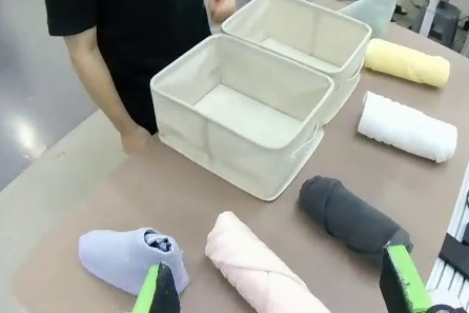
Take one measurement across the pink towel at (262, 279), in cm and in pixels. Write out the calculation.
Physical size ≈ 7.4 cm
Endpoints: (243, 296), (282, 262)
Size in pixels = sqrt((282 - 243)^2 + (296 - 262)^2) = 52 px
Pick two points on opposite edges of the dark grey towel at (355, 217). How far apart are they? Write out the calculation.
Physical size ≈ 7.1 cm
Endpoints: (340, 239), (366, 204)
Size in pixels = sqrt((366 - 340)^2 + (239 - 204)^2) = 44 px
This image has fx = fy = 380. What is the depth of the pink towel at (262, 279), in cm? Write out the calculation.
Depth = focal length * physical size / size in pixels = 380 * 7.4 / 52 = 54.1 cm
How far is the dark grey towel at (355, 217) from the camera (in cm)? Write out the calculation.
Depth = focal length * physical size / size in pixels = 380 * 7.1 / 44 = 61.3 cm
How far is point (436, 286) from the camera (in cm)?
70.3
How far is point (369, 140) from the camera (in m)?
0.766
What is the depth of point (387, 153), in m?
0.745
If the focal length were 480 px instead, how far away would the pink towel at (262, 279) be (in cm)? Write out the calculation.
Depth = focal length * physical size / size in pixels = 480 * 7.4 / 52 = 68.3 cm
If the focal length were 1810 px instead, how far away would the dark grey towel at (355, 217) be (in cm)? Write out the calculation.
Depth = focal length * physical size / size in pixels = 1810 * 7.1 / 44 = 292.1 cm
